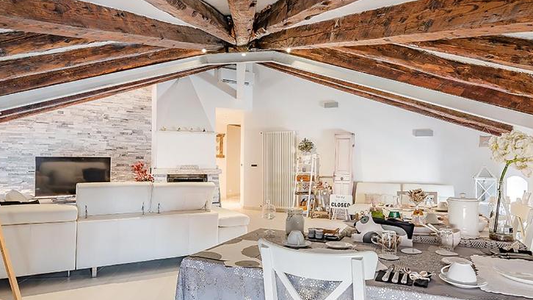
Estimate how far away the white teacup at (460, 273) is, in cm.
143.0
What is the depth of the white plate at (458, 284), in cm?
141.6
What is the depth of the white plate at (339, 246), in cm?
193.0
